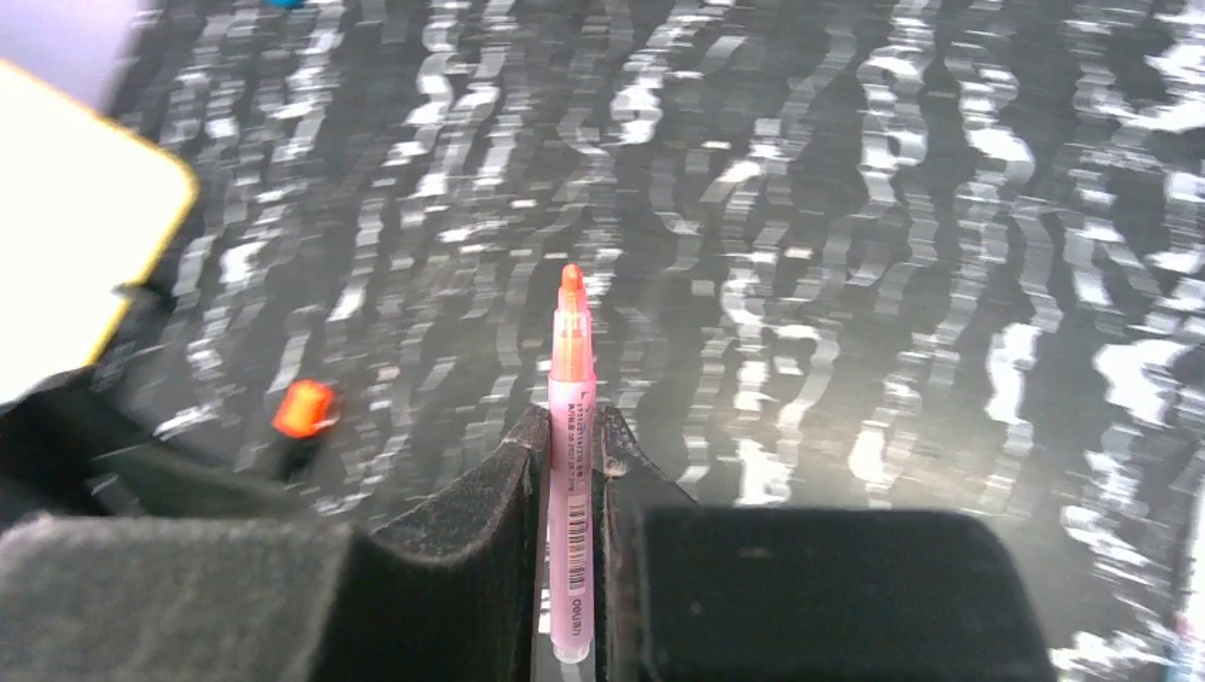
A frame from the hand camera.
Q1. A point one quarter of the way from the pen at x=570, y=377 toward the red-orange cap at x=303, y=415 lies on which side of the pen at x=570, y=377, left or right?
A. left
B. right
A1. A

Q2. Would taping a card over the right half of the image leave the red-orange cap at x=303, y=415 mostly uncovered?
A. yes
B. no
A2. A

